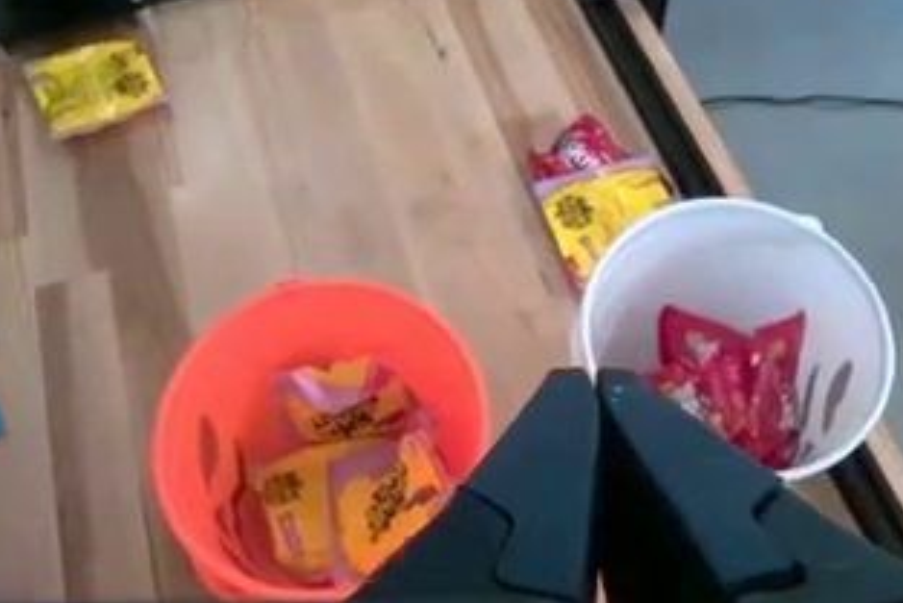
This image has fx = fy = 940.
Query: To pass between the orange cup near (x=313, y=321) and the yellow candy packet near (x=96, y=85) without going around either, which side of the orange cup should the fingers skim past, left or right?
Result: left
Query: Which side edge of the image, left or right, would the orange cup reach first if pushed sideways along the shortest route out?
Result: left
Query: The yellow candy packet near (x=96, y=85) would linger in the frame longest under a pan in which direction, left or right?
Result: left
